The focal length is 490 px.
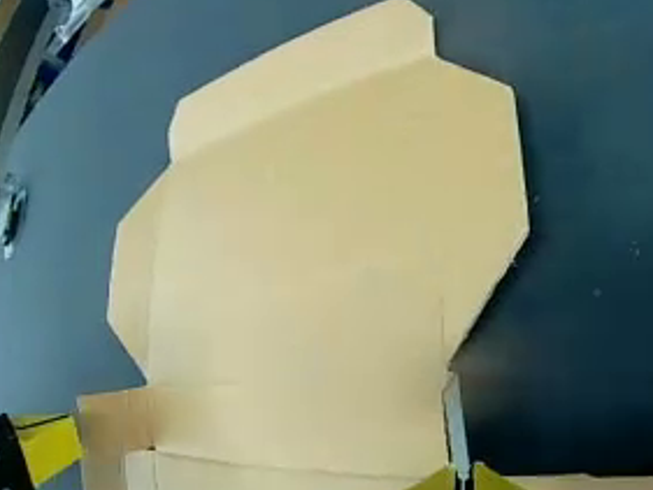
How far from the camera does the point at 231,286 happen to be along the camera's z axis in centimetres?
24.7

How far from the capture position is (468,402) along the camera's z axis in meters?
0.160

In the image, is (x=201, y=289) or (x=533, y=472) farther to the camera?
(x=201, y=289)

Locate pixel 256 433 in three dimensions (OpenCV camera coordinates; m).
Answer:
(-0.036, 0.085, 0.216)

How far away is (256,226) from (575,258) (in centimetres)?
15.3

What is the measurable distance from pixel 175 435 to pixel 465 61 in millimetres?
242

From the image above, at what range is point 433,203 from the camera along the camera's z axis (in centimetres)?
18.6

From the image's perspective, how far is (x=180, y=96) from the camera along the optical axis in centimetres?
34.1

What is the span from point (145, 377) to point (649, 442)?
10.63 inches

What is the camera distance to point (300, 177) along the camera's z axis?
236mm

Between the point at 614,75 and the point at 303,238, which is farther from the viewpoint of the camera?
the point at 303,238

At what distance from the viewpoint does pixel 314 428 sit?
197mm

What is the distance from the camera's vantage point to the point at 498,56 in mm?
191

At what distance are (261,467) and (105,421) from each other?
10.4 cm

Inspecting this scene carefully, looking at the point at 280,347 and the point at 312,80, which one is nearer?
the point at 280,347

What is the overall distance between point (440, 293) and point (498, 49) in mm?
109

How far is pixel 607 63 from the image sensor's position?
0.161m

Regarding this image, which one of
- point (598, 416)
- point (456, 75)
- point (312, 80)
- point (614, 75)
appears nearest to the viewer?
point (598, 416)

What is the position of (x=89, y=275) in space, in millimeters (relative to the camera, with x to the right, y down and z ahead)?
(-195, 18, 364)

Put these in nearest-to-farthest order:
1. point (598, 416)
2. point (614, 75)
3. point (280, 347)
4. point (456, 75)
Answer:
point (598, 416), point (614, 75), point (456, 75), point (280, 347)

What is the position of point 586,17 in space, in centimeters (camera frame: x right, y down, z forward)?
(10.2, -10.1, 17.1)

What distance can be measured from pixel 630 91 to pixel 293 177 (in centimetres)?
15.6

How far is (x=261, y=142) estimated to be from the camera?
26.3 cm
